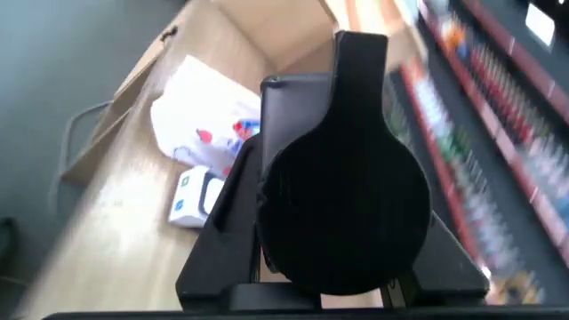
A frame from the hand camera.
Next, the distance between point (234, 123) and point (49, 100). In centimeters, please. Measured point to point, point (234, 123) and point (49, 100) are 97.3 cm apart.
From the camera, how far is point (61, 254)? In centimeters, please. The range from the camera to point (61, 254) is 33.9 cm.
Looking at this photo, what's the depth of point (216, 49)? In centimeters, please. Along the camera's viewing axis, point (216, 49) is 76.3 cm out.
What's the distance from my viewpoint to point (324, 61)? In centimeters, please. Point (324, 61) appears at a camera distance of 93.5 cm.
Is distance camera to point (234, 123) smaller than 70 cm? Yes
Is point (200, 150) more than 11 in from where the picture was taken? Yes
